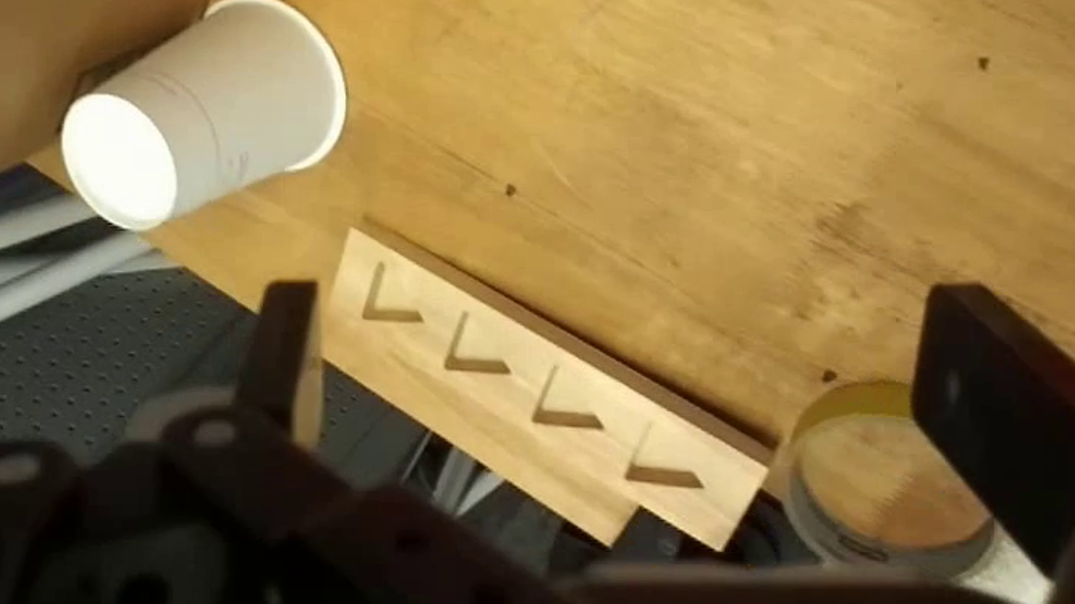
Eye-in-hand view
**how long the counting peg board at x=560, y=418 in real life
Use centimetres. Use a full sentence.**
The estimated length of the counting peg board at x=560, y=418 is 21.5 cm.

